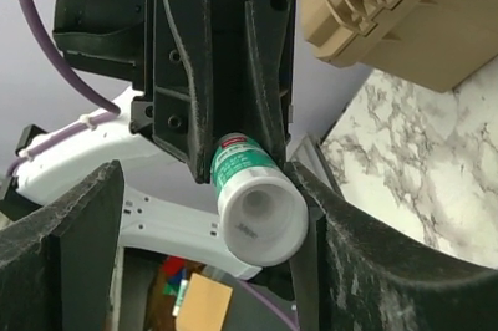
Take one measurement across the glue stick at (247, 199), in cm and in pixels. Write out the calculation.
True span ≈ 1.8 cm
Edges: (218, 205), (298, 191)
Apparent span = √((298 − 218)² + (205 − 191)²) = 81 px
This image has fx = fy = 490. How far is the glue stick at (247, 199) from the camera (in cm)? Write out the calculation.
Distance = focal length × true span / apparent span = 490 × 1.8 / 81 = 10.9 cm
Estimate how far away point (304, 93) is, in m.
0.852
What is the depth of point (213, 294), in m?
1.014
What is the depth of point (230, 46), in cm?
20.2
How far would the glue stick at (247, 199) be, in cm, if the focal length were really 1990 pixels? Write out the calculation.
Distance = focal length × true span / apparent span = 1990 × 1.8 / 81 = 44.2 cm
